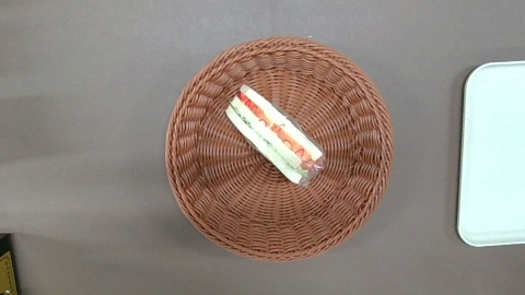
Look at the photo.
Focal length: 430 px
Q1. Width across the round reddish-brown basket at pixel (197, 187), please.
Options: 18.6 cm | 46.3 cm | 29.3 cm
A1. 29.3 cm

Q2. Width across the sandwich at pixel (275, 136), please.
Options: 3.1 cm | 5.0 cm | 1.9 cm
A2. 5.0 cm

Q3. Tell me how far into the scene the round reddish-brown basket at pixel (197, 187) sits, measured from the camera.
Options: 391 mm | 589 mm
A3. 589 mm

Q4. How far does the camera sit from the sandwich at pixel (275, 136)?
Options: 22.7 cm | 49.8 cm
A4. 49.8 cm

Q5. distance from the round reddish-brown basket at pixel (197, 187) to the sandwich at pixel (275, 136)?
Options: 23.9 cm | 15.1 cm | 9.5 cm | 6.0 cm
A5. 15.1 cm

